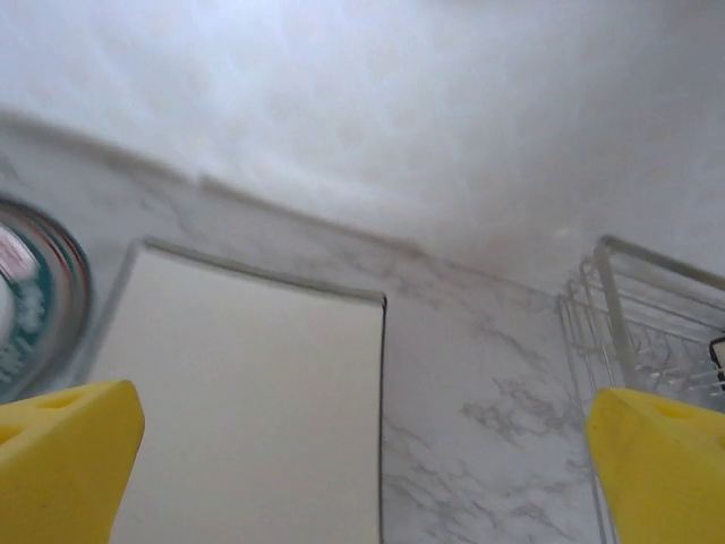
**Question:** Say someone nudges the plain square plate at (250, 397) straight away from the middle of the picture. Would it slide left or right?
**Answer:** left

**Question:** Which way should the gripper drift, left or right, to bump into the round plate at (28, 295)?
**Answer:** left

